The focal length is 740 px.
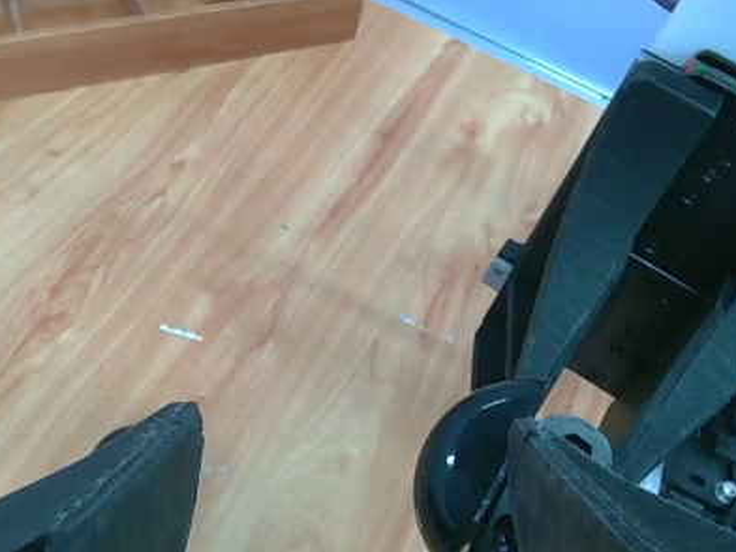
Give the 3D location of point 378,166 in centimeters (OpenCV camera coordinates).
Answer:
(0.7, -8.1, 55.6)

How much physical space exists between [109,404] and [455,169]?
30.8 centimetres

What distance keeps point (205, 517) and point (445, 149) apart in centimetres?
33.5

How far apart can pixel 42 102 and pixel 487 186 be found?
1.080 ft

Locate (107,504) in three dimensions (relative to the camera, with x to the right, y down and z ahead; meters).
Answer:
(-0.034, 0.030, 0.094)

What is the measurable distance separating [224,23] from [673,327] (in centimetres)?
44.6

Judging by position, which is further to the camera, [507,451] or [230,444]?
[230,444]

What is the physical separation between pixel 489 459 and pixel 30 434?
317mm

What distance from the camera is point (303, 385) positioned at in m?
0.439

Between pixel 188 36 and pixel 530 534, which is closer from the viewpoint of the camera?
pixel 530 534

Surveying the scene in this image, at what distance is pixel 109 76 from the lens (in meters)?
0.545

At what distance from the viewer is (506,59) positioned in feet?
2.373

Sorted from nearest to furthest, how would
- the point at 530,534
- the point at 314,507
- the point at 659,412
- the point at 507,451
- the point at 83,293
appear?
the point at 530,534 < the point at 507,451 < the point at 659,412 < the point at 314,507 < the point at 83,293

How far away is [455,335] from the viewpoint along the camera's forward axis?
19.01 inches

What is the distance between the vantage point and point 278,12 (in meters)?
0.572

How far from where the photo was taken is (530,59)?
73.8cm

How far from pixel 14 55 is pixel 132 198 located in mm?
124

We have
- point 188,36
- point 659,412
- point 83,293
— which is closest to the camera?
point 659,412

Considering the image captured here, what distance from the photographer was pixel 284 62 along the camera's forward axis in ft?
1.968

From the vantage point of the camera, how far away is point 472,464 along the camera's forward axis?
0.502 ft

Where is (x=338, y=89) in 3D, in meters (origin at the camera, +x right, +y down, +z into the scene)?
(-0.023, -0.147, 0.595)

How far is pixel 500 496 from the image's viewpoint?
153mm

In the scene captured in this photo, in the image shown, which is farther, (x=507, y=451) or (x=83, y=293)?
(x=83, y=293)
